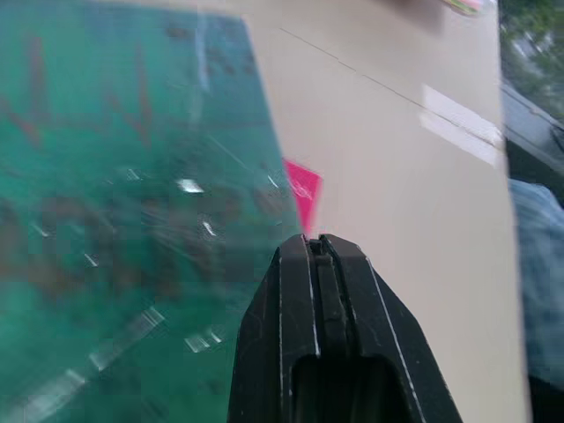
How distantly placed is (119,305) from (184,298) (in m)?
0.019

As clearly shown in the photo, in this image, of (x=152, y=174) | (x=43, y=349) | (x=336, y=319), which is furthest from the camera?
(x=152, y=174)

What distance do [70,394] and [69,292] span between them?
0.028 metres

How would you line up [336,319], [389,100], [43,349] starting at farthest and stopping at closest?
[389,100] → [43,349] → [336,319]

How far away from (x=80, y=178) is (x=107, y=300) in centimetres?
4.4

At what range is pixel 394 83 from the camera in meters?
0.289

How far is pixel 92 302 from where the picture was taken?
0.101 meters

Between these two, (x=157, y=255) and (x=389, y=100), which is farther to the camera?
(x=389, y=100)

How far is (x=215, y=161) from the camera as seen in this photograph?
0.451ft

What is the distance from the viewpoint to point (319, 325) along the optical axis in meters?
0.061

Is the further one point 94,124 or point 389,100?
point 389,100

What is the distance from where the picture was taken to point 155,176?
12.6 cm

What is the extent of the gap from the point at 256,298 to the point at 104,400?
0.058 metres

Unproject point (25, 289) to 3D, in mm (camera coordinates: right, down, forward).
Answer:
(-74, 23, 99)

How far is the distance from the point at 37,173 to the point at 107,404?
0.079 metres

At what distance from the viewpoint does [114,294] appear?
10.3 centimetres

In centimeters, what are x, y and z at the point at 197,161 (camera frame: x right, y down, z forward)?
(-3.1, -2.0, 13.3)

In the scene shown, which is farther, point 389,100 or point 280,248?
point 389,100

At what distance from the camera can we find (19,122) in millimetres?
124

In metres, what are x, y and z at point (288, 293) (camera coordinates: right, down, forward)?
(0.002, 0.016, 0.066)

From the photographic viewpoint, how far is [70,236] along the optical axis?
10.7cm

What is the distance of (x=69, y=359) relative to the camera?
9.4 centimetres

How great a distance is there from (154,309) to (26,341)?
0.034 m
